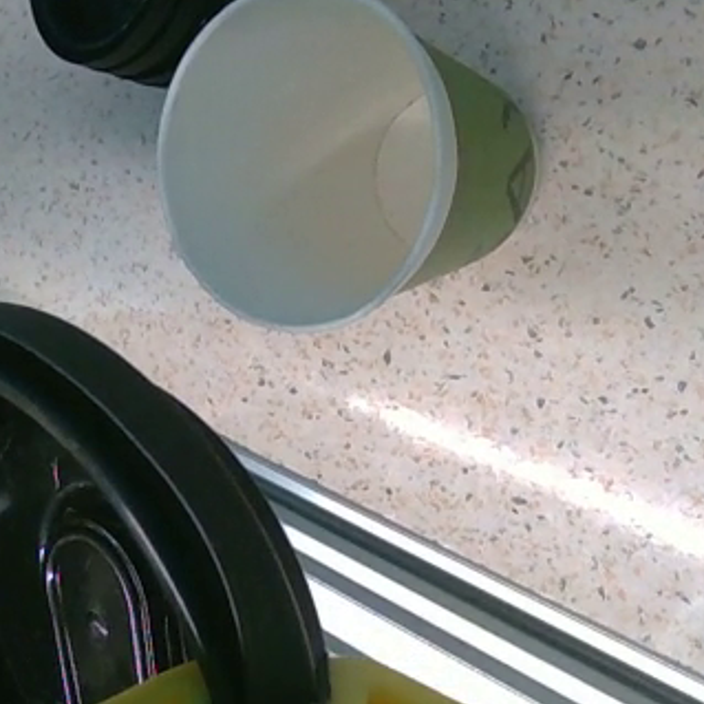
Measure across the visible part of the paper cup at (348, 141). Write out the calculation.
Actual size ≈ 8.5 cm
Opposite edges: (227, 307), (421, 42)
Apparent size = √((421 − 227)² + (307 − 42)²) = 328 px
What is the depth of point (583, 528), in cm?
30.3
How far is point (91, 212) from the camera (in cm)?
42.0
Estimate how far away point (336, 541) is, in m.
0.37
